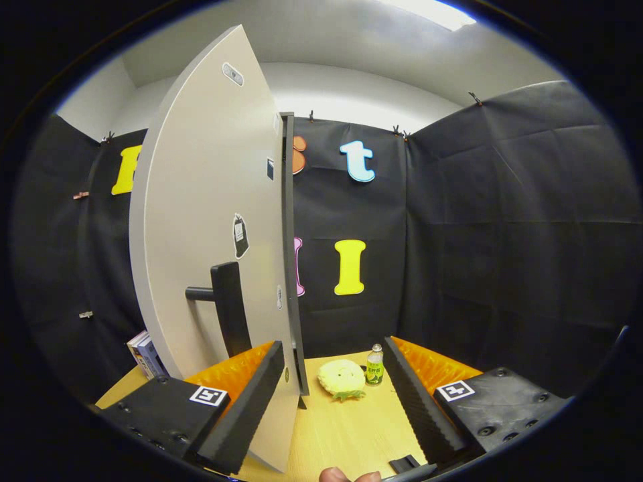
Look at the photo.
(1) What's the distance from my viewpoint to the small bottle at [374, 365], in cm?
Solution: 63.5 cm
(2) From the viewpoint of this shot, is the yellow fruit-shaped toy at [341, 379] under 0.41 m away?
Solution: no
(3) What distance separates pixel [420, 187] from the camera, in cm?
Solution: 111.6 cm
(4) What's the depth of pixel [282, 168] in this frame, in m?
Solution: 0.452 m
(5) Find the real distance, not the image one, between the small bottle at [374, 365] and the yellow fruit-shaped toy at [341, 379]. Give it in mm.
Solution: 130 mm
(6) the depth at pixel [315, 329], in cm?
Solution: 107.3 cm
